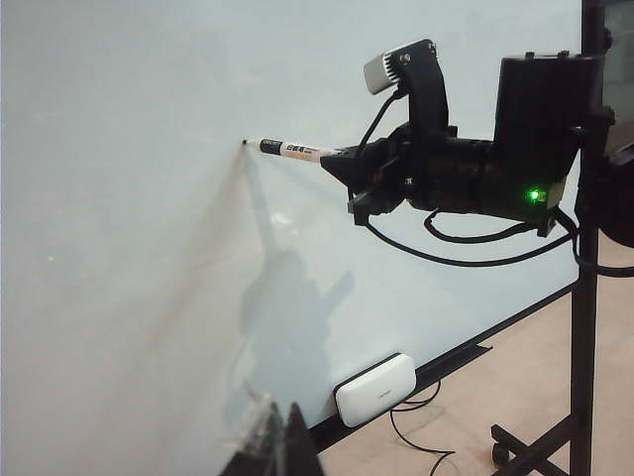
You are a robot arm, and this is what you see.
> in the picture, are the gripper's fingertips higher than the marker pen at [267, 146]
No.
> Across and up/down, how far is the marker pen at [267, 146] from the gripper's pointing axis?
To center the marker pen at [267, 146] on the tool axis, the gripper moves 0.057 m to the left and 0.068 m down.
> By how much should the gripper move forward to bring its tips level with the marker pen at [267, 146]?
That'd be 0.407 m.
